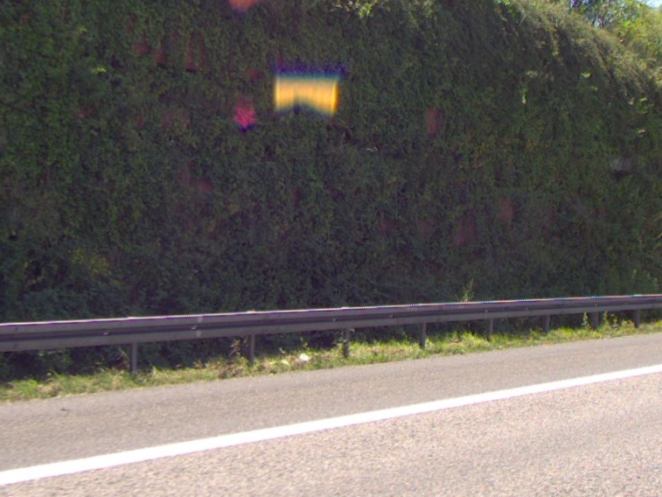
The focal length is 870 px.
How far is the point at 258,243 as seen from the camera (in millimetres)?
15345

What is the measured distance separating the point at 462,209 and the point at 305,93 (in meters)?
5.04

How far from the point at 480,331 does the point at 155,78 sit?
27.5ft

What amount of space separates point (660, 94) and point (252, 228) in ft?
63.3

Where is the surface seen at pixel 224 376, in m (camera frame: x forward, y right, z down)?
(11.09, -1.38, 1.59)

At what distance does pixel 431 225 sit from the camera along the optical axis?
19.6m

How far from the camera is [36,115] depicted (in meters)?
13.1

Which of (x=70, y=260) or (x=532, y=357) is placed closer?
(x=70, y=260)

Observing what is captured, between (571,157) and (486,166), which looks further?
(571,157)

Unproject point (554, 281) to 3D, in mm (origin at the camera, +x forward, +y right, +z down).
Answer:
(23156, 5722, 825)

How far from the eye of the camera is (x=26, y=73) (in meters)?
13.0

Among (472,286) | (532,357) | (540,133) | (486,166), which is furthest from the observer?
(540,133)

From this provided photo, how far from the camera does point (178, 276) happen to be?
14240mm

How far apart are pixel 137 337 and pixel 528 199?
14.7 meters

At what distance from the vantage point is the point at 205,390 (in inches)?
383

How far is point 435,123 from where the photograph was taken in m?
21.0

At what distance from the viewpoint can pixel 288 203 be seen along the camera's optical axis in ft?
55.1

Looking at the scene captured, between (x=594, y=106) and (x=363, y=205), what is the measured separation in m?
11.0

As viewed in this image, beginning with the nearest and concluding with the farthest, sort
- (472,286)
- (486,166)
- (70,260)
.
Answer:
(70,260), (472,286), (486,166)

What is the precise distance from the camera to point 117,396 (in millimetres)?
9207

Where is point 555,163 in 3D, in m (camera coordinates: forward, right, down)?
(24.16, 5.97, -2.20)

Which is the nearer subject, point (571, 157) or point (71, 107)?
point (71, 107)

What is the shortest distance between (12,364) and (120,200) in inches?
141
